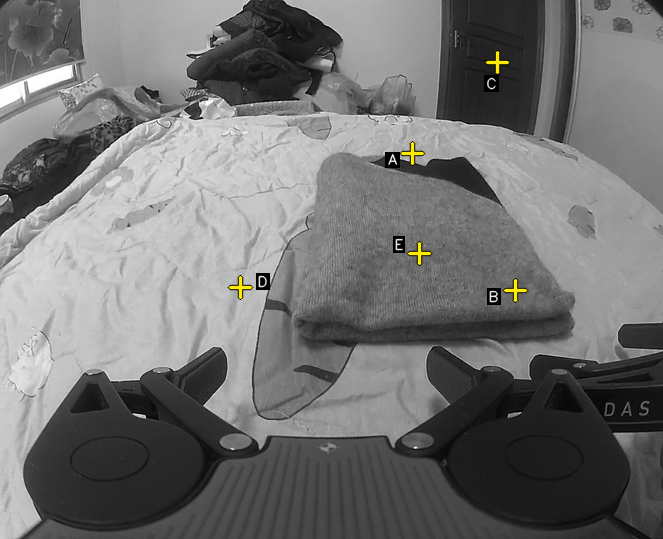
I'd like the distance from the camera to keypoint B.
18.7 cm
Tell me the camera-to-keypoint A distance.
47.0 cm
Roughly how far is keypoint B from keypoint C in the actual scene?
250.0 cm
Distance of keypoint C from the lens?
167.8 cm
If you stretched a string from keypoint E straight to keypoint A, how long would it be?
32.6 cm
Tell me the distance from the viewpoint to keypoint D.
23.5 cm
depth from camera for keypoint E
21.2 cm
